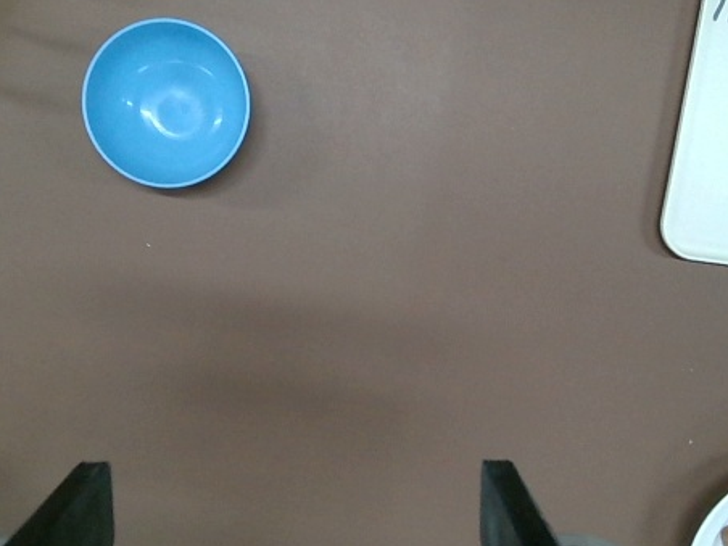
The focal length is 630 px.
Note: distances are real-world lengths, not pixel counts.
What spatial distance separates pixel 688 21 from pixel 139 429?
0.627 metres

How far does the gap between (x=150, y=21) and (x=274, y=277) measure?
24.0cm

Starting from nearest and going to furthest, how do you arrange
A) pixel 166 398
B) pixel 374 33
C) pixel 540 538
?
pixel 540 538 < pixel 374 33 < pixel 166 398

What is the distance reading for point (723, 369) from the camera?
61.5 centimetres

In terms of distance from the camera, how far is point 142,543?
0.600m

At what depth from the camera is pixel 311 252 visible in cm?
56.8

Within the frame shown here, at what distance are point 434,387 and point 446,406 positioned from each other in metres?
0.023

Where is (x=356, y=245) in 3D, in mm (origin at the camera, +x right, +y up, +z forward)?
(-7, 25, 570)

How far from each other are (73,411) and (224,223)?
0.227m

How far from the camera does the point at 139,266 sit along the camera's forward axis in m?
0.558

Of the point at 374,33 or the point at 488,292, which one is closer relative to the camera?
the point at 374,33

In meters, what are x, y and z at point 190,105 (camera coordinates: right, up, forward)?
(-0.150, 0.145, 0.526)

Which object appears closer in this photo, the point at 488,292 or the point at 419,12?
the point at 419,12

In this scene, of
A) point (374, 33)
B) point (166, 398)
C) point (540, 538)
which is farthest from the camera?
point (166, 398)

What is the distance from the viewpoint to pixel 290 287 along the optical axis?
1.874 ft

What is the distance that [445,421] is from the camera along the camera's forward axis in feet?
1.976

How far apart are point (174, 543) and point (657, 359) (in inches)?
19.43

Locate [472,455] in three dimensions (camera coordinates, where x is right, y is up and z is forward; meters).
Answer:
(0.103, -0.173, 0.610)

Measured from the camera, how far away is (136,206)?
54.9cm

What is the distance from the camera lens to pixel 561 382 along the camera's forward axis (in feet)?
1.985

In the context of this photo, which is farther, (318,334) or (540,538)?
(318,334)

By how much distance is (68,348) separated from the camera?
0.565 metres

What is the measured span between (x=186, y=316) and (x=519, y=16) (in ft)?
1.325
